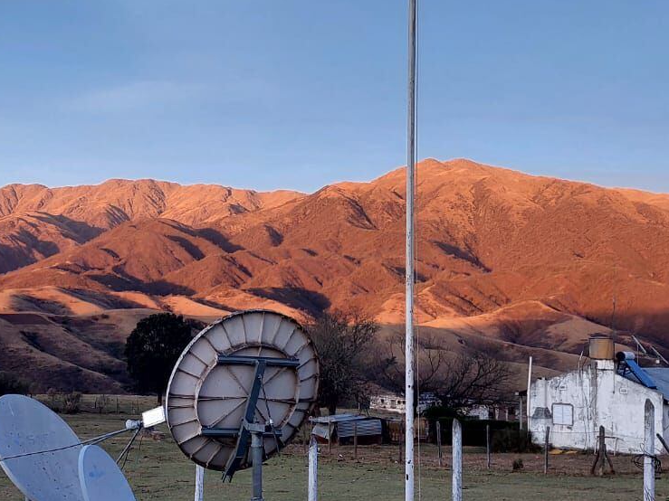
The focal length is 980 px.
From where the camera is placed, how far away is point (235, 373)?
13463mm

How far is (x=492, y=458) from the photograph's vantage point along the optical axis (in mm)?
40985

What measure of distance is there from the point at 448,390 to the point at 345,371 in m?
6.58

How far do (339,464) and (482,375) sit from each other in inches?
808

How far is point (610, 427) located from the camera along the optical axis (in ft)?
137

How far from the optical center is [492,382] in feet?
189

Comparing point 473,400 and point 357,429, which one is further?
point 473,400

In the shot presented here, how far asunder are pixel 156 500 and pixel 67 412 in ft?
116

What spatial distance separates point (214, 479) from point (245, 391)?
55.4 feet

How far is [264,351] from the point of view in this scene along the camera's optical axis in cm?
1371

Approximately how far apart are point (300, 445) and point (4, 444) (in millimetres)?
34875

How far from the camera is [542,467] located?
36523 mm

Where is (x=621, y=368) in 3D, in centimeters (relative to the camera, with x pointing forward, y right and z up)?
(4216, 1177, -491)

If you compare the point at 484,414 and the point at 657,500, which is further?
the point at 484,414

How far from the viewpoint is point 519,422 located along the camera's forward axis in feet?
153

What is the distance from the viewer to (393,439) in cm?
4864

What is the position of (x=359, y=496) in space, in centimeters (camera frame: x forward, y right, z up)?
(2686, 66, -670)

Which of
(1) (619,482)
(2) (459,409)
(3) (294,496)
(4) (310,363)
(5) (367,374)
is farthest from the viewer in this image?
(5) (367,374)

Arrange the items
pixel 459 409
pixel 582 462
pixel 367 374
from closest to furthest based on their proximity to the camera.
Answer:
pixel 582 462 < pixel 459 409 < pixel 367 374

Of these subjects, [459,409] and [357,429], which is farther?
[459,409]

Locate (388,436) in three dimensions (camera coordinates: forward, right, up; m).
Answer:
(48.31, 2.59, -9.09)

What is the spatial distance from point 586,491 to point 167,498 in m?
12.1

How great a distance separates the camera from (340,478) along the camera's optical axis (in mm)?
31941
